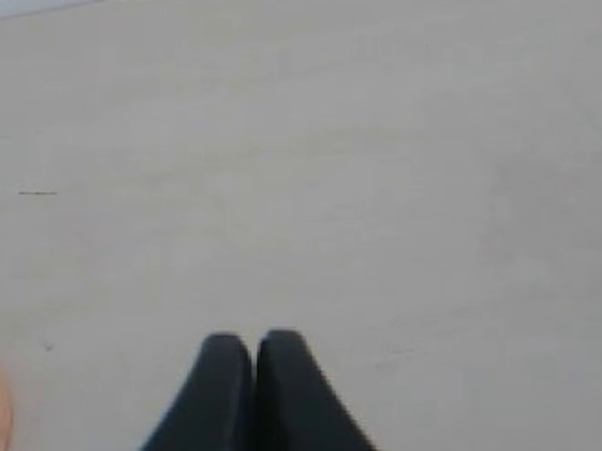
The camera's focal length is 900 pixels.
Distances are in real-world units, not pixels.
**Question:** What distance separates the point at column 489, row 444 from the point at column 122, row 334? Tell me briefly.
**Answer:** The distance is about 6.1in.

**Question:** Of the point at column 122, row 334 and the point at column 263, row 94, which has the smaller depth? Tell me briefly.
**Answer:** The closer one is the point at column 122, row 334.

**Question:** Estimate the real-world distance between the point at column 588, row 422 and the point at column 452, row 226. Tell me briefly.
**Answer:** I'd say 4.4in.

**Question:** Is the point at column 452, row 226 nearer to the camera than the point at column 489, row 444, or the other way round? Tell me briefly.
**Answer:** Going with the point at column 489, row 444.

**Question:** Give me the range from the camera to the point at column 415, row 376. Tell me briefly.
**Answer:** About 13.4in.

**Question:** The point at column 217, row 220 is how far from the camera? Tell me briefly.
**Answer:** I'd estimate 16.9in.

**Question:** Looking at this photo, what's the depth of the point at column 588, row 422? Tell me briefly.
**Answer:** Maybe 12.4in.

